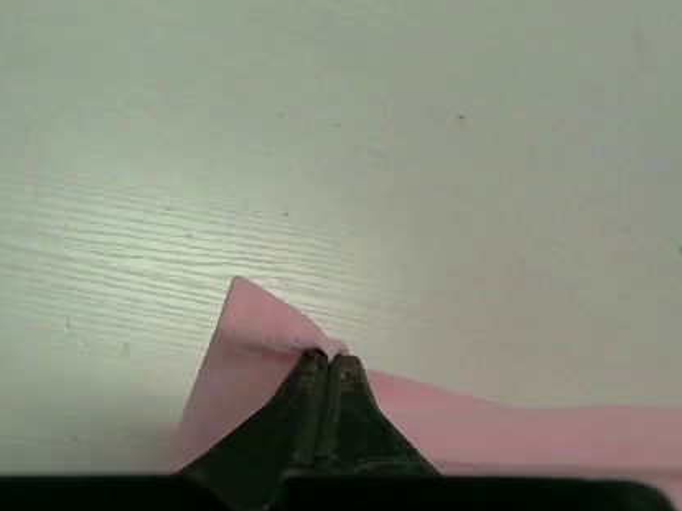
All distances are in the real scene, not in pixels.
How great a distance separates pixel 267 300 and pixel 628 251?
0.277 meters

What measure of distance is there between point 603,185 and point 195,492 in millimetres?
489

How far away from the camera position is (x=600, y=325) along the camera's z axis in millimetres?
459

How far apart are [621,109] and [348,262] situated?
0.846 ft

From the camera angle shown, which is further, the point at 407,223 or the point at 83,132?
the point at 407,223

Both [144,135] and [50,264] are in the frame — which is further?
[144,135]

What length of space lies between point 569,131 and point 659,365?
0.612ft

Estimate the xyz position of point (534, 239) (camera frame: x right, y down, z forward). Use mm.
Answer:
(136, -11, 451)

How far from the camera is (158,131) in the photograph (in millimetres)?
378

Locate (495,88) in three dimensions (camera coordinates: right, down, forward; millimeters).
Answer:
(109, -117, 460)

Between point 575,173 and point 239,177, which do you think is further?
point 575,173

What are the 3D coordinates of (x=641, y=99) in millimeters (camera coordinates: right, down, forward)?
(235, -121, 505)

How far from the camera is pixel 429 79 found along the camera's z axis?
1.455 feet

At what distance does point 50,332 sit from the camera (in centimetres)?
34.2

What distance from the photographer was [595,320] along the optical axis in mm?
458

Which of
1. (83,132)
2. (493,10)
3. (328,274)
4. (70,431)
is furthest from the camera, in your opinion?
(493,10)

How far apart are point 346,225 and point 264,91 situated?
9.6 centimetres

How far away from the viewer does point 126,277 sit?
1.179 ft

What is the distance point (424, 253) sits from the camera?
0.421 meters

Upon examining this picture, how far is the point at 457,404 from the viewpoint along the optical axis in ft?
1.342

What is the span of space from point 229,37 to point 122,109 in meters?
0.080

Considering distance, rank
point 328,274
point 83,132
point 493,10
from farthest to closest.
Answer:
point 493,10 > point 328,274 > point 83,132

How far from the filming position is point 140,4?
38.7cm
